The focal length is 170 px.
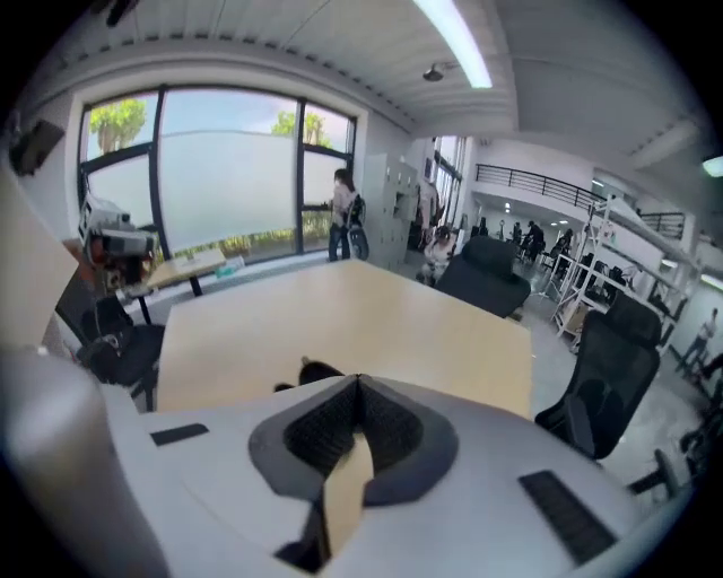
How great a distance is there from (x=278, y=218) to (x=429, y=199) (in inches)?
113.79

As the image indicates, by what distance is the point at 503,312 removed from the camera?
0.60 metres

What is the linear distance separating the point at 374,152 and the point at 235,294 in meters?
2.92

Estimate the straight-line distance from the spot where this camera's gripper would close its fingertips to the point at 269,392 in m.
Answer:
0.30

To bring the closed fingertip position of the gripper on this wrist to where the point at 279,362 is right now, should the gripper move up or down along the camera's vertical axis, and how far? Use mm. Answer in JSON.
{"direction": "down", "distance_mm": 111}

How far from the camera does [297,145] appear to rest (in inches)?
69.54

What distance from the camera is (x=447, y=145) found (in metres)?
3.53

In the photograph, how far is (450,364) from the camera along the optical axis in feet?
1.29

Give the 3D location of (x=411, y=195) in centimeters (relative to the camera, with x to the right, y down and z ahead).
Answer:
(89.1, -164.2, 259.4)

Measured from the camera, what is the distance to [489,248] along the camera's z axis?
714mm

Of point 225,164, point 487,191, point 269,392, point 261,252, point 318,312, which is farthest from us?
point 487,191

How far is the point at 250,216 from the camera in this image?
1847mm

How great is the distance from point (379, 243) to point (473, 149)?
5.00 metres

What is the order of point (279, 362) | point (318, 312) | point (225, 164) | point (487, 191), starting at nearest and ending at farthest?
1. point (279, 362)
2. point (318, 312)
3. point (225, 164)
4. point (487, 191)

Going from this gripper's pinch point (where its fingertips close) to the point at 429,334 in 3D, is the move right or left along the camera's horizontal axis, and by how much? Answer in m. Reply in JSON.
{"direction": "right", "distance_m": 0.223}

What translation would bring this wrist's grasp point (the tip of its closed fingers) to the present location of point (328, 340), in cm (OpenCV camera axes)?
(-7.6, 7.5, 33.8)

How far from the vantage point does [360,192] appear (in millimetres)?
2485

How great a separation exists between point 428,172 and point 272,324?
14.789 feet

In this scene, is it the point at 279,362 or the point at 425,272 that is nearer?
the point at 279,362

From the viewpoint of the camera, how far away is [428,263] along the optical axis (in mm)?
2397

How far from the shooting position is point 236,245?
74.00 inches

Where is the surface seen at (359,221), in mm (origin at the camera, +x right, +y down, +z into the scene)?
(10, -960, 2206)

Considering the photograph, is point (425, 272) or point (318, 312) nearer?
point (318, 312)

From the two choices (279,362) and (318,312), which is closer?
(279,362)

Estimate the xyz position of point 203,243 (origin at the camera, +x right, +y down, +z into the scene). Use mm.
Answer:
(-1846, -591, 1577)

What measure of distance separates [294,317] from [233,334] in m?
0.19

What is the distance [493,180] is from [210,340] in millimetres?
6671
